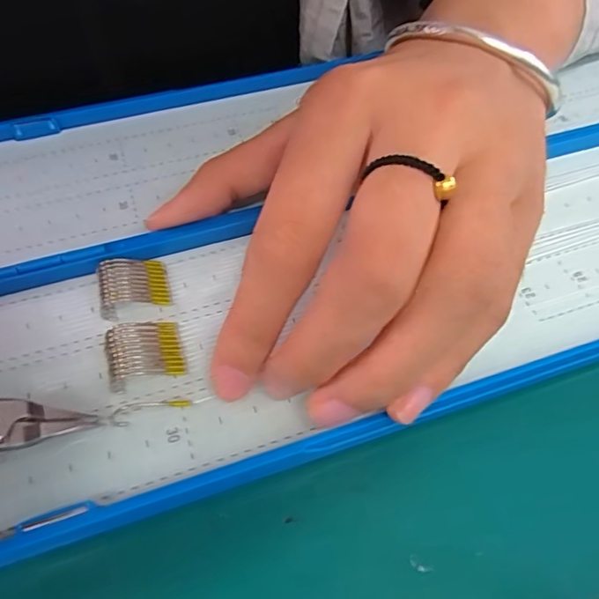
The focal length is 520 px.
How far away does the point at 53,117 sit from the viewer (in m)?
0.221

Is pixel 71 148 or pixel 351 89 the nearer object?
pixel 351 89

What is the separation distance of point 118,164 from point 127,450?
0.123m

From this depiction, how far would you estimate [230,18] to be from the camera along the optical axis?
0.291m

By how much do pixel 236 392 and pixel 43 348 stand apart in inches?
2.51

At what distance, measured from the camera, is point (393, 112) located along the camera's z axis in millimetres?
129

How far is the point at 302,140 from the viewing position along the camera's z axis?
0.437ft

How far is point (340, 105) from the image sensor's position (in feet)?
0.428

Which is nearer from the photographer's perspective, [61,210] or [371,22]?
[61,210]

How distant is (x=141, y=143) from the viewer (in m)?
0.219

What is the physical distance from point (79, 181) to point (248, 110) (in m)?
0.078

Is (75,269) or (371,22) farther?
(371,22)

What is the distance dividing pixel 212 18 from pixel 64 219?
0.166m

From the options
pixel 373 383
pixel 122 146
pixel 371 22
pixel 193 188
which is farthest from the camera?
pixel 371 22

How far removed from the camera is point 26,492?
132mm

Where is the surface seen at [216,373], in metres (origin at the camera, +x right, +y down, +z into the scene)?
(-0.022, 0.020, 0.140)

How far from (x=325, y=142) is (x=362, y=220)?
28mm

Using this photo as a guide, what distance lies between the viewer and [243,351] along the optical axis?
135 millimetres

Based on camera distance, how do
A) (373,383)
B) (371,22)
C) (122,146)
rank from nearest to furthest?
1. (373,383)
2. (122,146)
3. (371,22)

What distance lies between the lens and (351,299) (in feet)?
0.362

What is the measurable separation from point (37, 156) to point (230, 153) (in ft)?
0.298

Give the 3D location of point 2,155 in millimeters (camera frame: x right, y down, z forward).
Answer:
(-124, -60, 218)

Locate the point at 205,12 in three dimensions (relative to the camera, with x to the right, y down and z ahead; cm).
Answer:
(-5.3, -16.1, 29.1)
